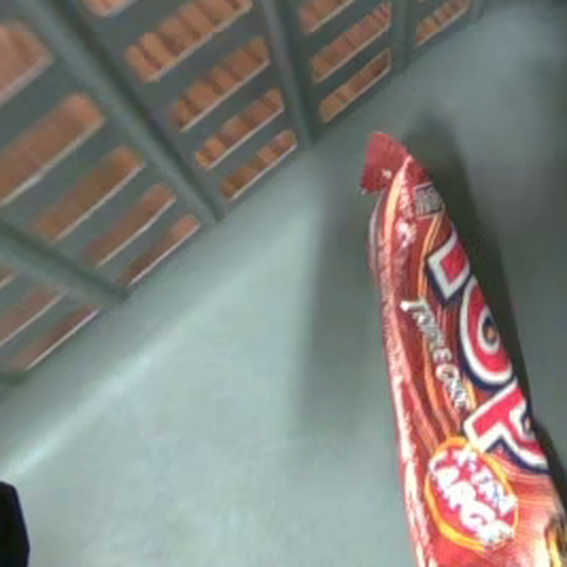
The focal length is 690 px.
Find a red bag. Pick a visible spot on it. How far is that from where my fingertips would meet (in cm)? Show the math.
Where the fingertips would meet: at (347, 523), depth ≈ 9.5 cm
Red bag: at (497, 553), depth ≈ 18.1 cm
Forward = object depth - fingertip depth = 18.1 - 9.5 = 8.6 cm
Right of the fingertips ≈ 3.9 cm
Down from the fingertips ≈ 3.8 cm
Distance = √(forward² + right² + down²) = √(8.6² + 3.9² + 3.8²) = 10.2 cm
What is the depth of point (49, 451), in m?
0.206
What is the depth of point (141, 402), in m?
0.208
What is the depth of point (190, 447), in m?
0.206
